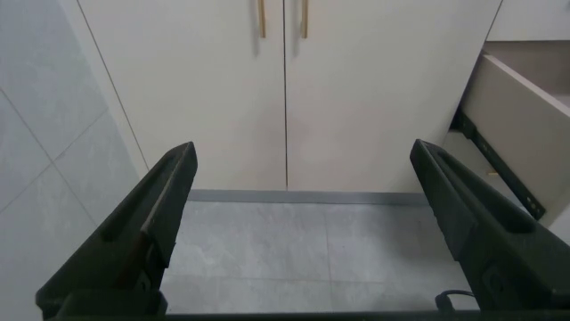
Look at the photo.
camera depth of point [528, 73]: 64.0 cm
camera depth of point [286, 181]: 88.1 cm
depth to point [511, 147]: 53.7 cm
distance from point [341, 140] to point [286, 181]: 21.6 cm
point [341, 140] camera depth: 77.0 cm
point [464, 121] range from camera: 68.0 cm
